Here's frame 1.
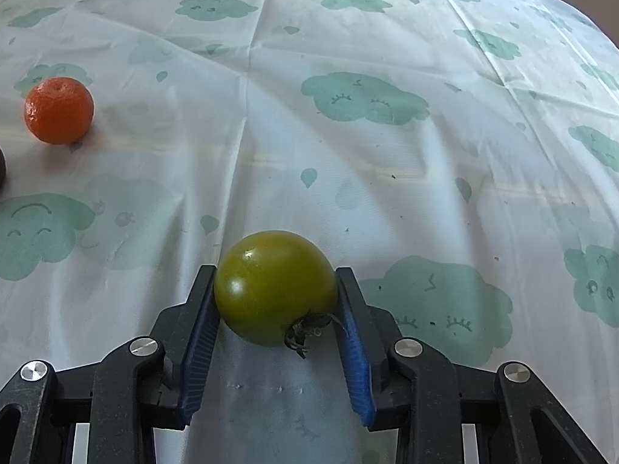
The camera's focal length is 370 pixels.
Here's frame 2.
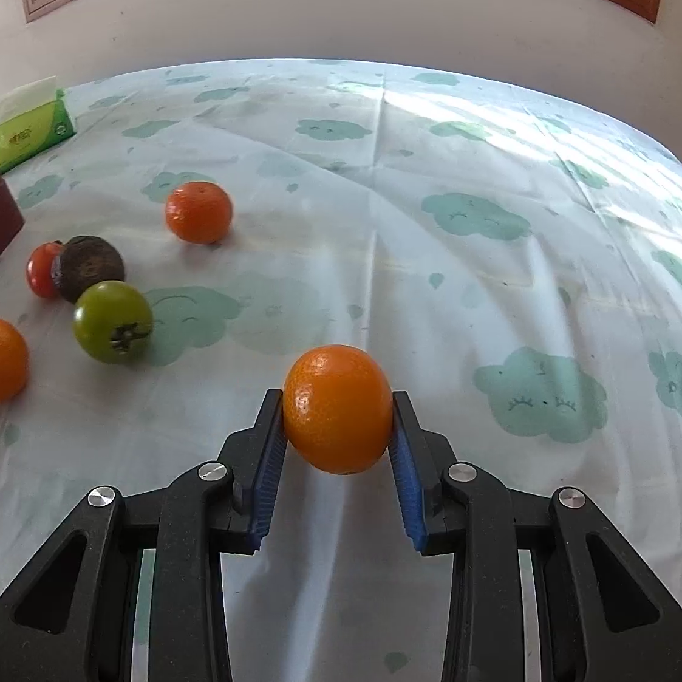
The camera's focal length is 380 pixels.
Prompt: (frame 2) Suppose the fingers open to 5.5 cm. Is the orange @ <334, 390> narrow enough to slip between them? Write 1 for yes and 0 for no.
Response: 1

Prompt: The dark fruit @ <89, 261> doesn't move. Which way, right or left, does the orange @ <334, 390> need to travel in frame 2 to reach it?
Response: Left.

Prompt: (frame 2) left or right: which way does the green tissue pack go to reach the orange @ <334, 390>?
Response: Right.

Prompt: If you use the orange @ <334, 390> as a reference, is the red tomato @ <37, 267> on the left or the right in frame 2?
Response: Left.

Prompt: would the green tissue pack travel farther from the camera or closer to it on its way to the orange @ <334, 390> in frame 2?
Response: Closer.

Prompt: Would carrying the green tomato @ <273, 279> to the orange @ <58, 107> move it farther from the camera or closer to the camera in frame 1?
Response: Farther.

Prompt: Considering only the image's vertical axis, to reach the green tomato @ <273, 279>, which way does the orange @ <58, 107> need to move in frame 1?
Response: Down.

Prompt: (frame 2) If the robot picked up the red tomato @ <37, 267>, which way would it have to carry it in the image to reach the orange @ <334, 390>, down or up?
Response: Down.

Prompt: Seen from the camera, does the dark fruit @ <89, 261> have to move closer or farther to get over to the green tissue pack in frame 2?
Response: Farther.

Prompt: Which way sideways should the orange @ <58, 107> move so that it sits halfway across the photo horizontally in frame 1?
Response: Right.

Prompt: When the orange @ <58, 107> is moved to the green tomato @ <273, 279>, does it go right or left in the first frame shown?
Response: Right.

